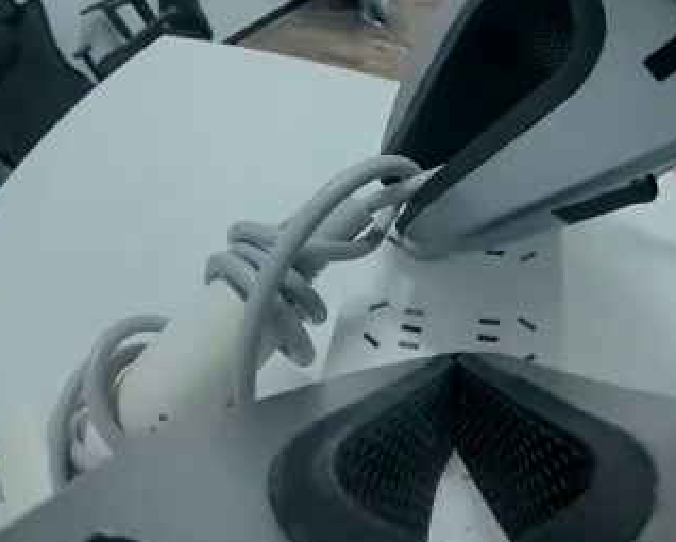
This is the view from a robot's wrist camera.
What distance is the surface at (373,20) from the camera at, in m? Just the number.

1.741

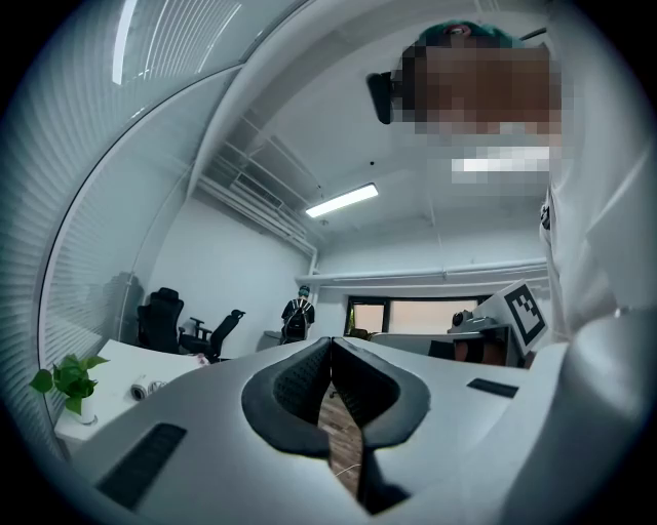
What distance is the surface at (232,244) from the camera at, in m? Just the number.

2.611

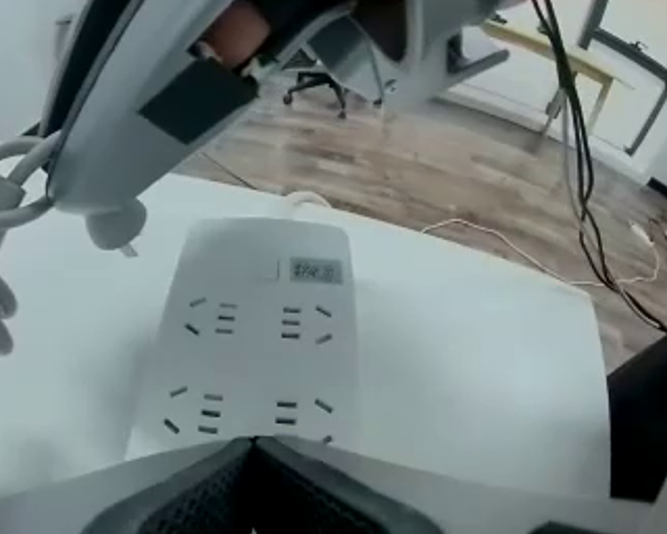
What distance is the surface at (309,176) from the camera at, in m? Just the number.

1.538

